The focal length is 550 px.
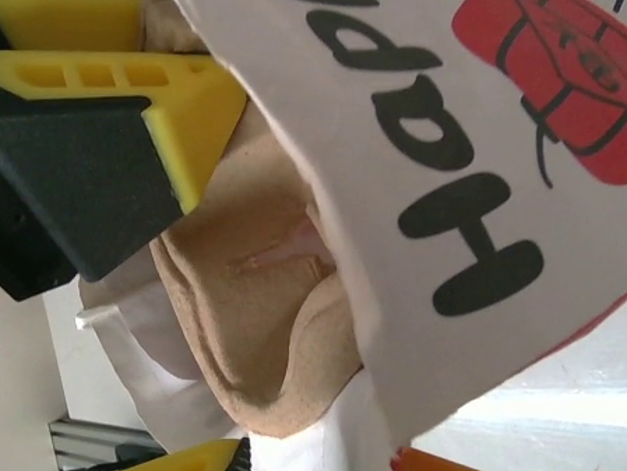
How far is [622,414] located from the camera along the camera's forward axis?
29.4cm

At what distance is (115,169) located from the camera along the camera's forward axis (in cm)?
12.7

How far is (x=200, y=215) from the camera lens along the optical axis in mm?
154

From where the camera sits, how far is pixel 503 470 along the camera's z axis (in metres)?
0.342

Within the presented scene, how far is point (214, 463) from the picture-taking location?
77 millimetres

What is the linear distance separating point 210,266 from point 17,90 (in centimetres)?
6.1

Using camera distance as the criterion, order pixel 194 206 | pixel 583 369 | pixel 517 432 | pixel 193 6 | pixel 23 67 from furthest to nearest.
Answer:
pixel 517 432, pixel 583 369, pixel 194 206, pixel 23 67, pixel 193 6

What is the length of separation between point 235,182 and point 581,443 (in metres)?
0.271

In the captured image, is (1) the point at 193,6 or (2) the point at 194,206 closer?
(1) the point at 193,6

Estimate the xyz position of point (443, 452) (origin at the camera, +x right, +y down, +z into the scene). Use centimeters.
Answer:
(8.9, 14.9, 37.0)

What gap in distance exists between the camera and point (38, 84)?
12.3 cm

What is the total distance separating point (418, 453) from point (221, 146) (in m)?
0.095

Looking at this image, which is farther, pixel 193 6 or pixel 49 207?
pixel 49 207

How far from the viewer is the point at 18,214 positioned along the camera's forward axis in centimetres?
13.2

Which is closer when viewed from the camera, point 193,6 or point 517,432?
point 193,6

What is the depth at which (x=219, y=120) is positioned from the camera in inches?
5.59

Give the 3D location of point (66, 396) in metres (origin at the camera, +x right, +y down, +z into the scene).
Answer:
(-0.352, 0.229, 0.757)

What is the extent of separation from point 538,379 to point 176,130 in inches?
10.96

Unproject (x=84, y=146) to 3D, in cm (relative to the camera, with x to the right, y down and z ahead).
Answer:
(-5.0, -1.9, 11.9)

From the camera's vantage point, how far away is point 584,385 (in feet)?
1.003

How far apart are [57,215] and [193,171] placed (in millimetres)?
34

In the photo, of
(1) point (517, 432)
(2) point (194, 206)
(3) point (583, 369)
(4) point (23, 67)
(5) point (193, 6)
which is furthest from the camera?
(1) point (517, 432)

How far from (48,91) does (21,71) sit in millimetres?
10
